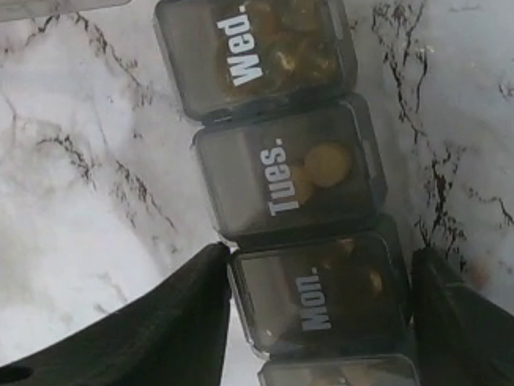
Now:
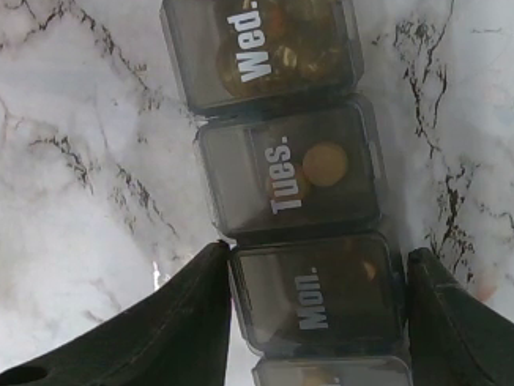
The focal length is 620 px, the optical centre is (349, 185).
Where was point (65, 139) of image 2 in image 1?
[68, 137]
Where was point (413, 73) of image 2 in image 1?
[393, 56]
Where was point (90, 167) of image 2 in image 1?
[92, 164]
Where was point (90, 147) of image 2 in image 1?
[91, 144]
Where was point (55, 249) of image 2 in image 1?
[65, 245]
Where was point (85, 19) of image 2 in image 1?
[80, 20]
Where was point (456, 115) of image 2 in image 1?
[439, 98]
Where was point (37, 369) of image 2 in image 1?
on the gripper
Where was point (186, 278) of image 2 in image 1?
on the gripper
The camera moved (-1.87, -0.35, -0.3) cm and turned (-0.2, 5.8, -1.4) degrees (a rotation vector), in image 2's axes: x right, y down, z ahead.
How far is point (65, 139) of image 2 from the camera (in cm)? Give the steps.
Same point in image 1: (68, 137)
Lens distortion: small
Corrected for the turn = (68, 137) rotated by (0.2, -5.8, 1.4) degrees = (-10, 124)
Parallax in x = -10 - 65 = -75 px
Pixels from centre = -10 - 349 = -359 px
Depth = (focal length · move right - pixels from centre · move ahead) / parallax = (620 · (-1.87) - (-359) · (-0.3)) / (-75) = (-1159.4 - 107.7) / (-75) = -1267.1 / (-75) = 16.9 cm
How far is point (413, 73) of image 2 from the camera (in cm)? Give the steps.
Same point in image 1: (393, 56)
Lens distortion: small
Corrected for the turn = (393, 56) rotated by (0.2, -5.8, 1.4) degrees = (333, 54)
Parallax in x = 333 - 413 = -80 px
Pixels from centre = 333 - 349 = -16 px
Depth = (focal length · move right - pixels from centre · move ahead) / parallax = (620 · (-1.87) - (-16) · (-0.3)) / (-80) = (-1159.4 - 4.8) / (-80) = -1164.2 / (-80) = 14.6 cm
